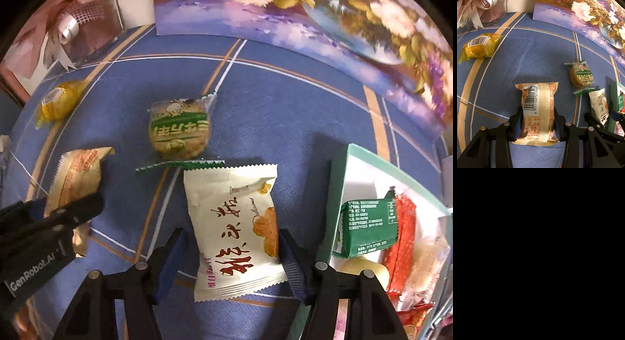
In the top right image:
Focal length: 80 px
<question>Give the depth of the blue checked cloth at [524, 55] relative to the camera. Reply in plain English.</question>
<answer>Its depth is about 15.3 centimetres.</answer>
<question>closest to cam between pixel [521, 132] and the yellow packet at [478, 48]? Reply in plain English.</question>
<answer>That's pixel [521, 132].</answer>
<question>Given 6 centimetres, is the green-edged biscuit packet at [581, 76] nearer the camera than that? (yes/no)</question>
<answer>no</answer>
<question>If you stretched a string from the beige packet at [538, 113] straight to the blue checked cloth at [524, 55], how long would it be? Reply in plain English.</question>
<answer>Looks like 11.8 centimetres.</answer>
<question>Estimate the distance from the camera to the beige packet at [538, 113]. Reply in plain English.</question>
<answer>That's 8.7 centimetres.</answer>
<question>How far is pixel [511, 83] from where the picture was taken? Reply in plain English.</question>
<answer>The camera is 13.2 centimetres from pixel [511, 83].</answer>
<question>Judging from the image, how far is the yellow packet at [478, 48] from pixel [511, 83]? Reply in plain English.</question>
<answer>Roughly 9.9 centimetres in a straight line.</answer>
